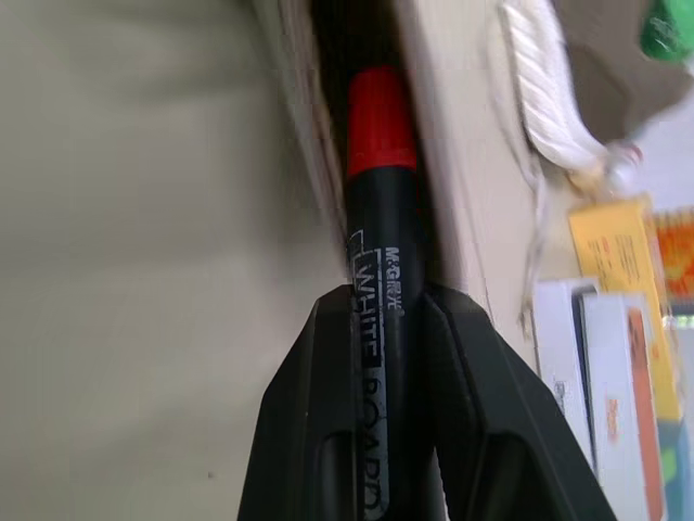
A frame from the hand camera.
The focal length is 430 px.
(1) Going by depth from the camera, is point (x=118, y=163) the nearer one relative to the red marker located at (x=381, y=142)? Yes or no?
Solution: no
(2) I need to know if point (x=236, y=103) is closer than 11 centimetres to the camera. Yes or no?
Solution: no
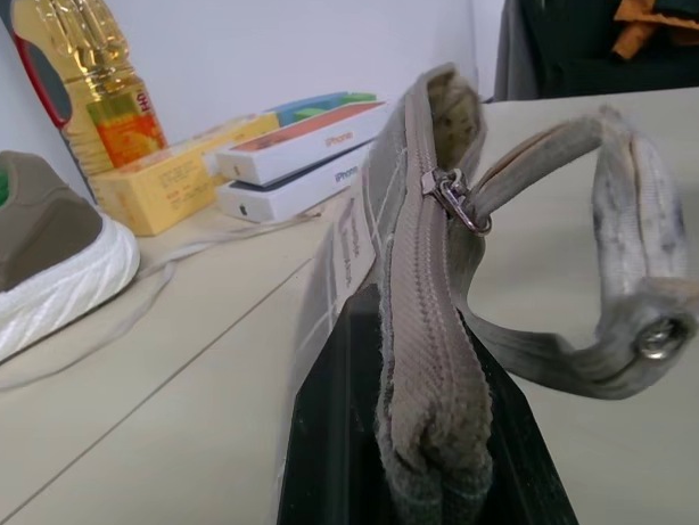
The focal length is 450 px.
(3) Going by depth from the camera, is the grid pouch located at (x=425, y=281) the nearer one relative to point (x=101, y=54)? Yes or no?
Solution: yes
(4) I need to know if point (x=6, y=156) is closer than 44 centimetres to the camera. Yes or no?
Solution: yes
